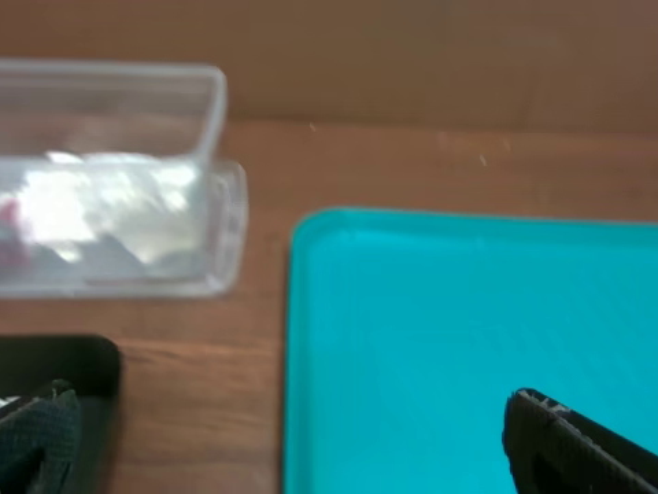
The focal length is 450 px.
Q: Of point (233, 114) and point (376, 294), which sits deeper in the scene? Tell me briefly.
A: It's point (233, 114).
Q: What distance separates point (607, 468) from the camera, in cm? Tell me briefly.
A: The camera is 6.9 cm from point (607, 468).
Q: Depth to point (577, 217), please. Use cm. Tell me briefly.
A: Roughly 45.0 cm from the viewpoint.
